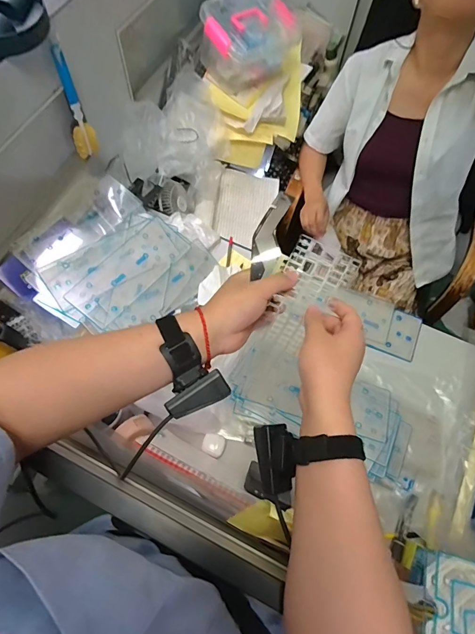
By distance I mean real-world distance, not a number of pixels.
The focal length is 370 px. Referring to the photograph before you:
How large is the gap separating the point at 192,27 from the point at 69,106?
1.911ft

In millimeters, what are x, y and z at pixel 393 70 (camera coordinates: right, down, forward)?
(366, -578, 939)

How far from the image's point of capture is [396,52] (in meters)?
0.961

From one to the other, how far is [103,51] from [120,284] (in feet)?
1.710

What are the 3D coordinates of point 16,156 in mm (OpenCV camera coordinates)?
(-424, -303, 726)

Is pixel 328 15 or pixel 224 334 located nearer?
pixel 224 334

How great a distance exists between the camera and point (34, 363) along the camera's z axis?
333mm

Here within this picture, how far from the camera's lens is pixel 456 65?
0.884 meters

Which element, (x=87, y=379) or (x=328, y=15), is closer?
(x=87, y=379)

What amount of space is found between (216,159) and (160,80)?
0.263m

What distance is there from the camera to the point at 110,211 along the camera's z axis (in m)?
0.840

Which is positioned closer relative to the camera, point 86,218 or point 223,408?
point 223,408

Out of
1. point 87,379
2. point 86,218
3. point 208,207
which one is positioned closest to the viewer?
point 87,379

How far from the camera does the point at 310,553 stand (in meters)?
0.301

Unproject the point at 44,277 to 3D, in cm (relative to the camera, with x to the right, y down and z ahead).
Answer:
(-39.1, -7.8, 74.9)

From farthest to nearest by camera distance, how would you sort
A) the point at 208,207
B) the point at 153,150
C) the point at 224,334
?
1. the point at 208,207
2. the point at 153,150
3. the point at 224,334

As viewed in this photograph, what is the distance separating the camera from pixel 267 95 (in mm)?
1122

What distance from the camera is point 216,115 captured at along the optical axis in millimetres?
1019

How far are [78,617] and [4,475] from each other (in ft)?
0.423

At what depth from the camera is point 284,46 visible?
1.125m

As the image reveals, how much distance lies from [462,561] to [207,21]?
120.0cm

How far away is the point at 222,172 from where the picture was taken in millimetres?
1078

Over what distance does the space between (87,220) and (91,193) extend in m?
0.063
